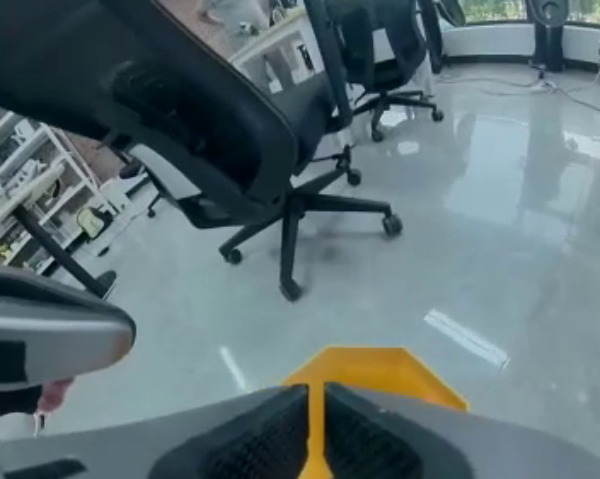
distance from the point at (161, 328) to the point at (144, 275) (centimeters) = 56.7
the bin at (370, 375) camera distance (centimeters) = 27.3
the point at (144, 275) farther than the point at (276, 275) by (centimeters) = 48.3
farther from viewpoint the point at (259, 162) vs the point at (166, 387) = point at (166, 387)
